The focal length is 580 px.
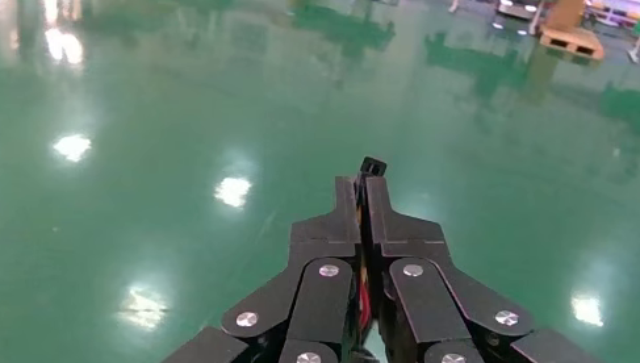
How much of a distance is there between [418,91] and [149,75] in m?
1.781

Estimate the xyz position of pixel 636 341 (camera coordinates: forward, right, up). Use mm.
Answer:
(2124, 1190, -600)

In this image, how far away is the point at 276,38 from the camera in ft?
14.090

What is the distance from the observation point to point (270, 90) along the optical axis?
135.34 inches

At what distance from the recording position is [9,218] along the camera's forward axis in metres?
2.015

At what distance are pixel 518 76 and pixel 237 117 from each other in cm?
271.2

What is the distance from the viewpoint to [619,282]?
2.438m

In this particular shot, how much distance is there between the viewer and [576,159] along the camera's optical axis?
3.462 metres

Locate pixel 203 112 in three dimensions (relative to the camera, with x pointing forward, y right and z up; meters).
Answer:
(3.007, -0.611, 0.360)

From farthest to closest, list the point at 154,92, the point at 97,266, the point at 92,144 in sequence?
the point at 154,92, the point at 92,144, the point at 97,266

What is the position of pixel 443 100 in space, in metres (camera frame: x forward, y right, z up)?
(3.880, 0.835, 0.546)

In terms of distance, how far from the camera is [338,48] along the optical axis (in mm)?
4378

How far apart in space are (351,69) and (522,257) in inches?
80.62

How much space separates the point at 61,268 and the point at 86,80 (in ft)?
4.897

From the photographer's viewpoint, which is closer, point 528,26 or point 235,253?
point 235,253

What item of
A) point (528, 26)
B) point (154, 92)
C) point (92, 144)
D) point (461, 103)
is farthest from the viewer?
point (528, 26)

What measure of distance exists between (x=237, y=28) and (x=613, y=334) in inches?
129.02

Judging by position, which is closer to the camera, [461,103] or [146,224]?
[146,224]

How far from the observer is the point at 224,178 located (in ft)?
8.238

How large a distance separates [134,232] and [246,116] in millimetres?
1148

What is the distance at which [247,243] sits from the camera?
2.153 metres

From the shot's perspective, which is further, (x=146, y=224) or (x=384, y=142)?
(x=384, y=142)

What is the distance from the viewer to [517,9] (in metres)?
6.422
